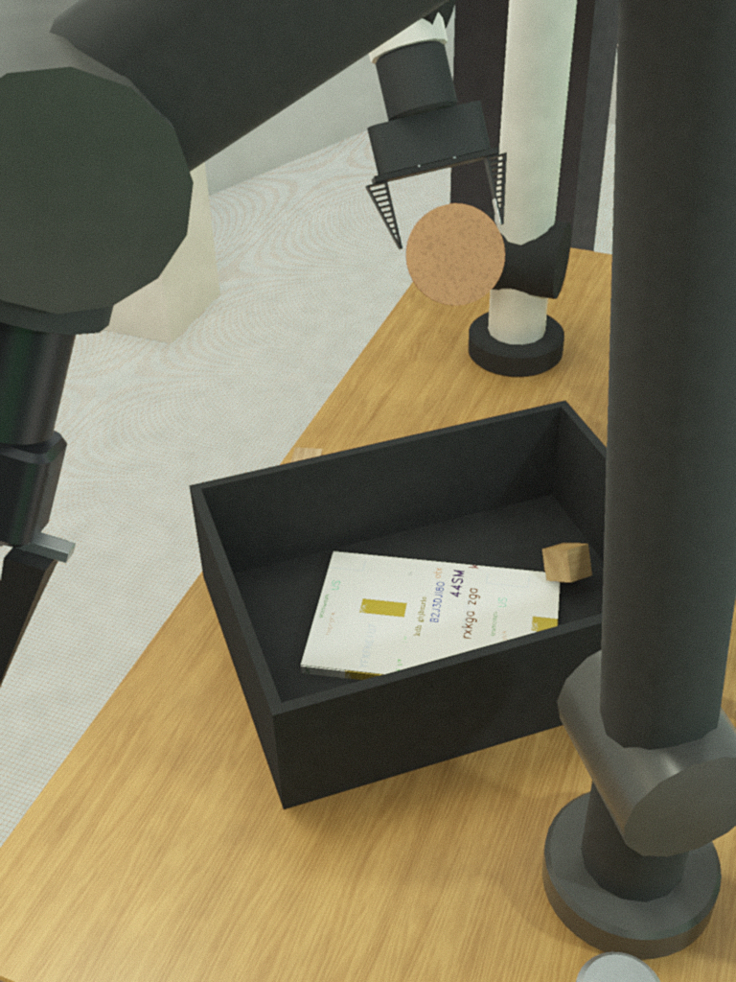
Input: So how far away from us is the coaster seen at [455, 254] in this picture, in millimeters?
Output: It's 1067 mm away.
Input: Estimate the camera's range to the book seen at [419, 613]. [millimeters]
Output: I'd estimate 1098 mm.
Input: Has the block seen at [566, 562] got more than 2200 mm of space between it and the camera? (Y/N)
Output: N
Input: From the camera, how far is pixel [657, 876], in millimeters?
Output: Roughly 814 mm from the viewpoint.
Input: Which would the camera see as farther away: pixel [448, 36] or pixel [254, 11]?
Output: Pixel [448, 36] sits farther back.
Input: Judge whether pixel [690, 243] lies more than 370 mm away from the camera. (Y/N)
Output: Y
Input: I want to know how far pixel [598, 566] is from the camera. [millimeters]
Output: Looks like 1159 mm.
